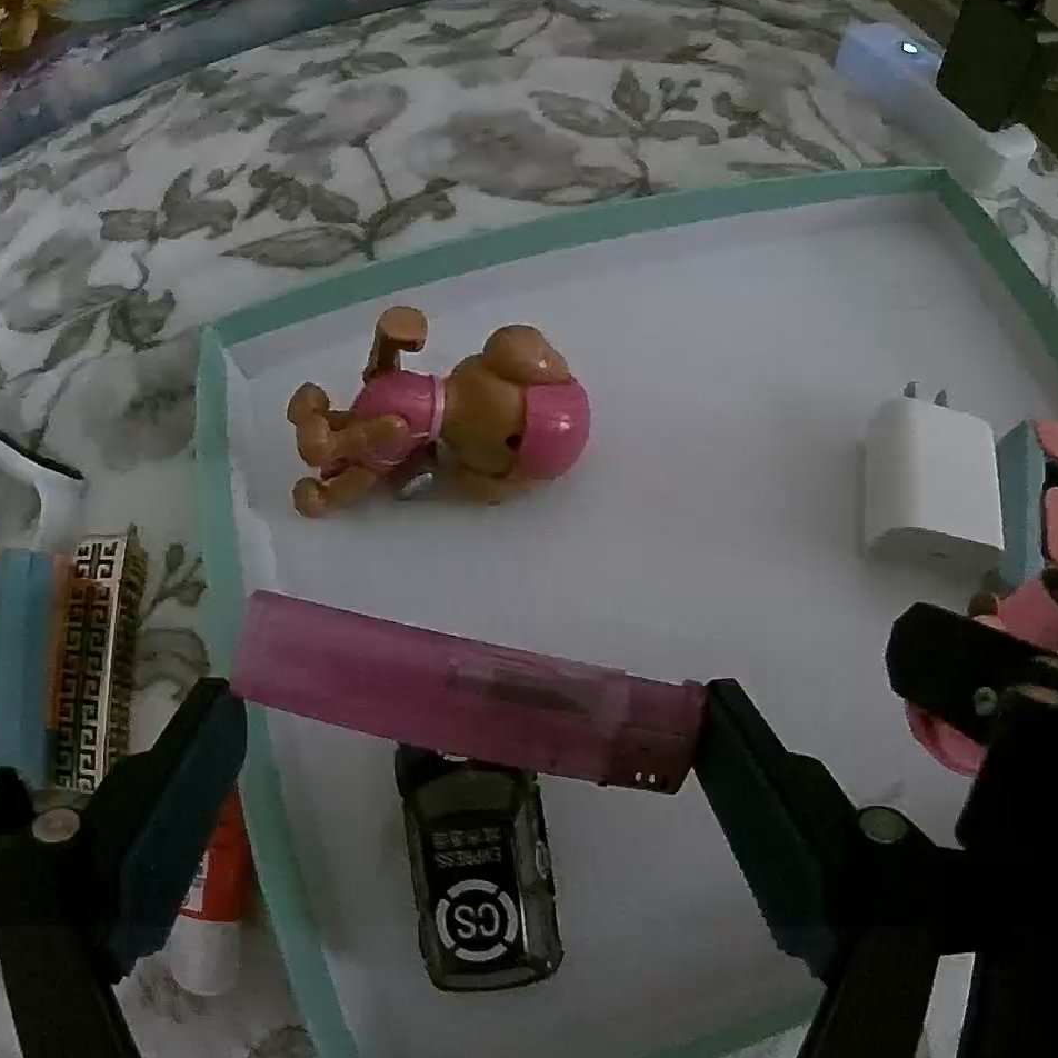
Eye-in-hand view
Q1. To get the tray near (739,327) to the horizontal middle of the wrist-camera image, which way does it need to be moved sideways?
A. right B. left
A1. B. left

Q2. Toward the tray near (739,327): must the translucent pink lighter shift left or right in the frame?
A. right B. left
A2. A. right

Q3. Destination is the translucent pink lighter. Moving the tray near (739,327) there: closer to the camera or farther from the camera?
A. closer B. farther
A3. A. closer

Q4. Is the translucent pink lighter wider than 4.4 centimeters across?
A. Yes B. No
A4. B. No

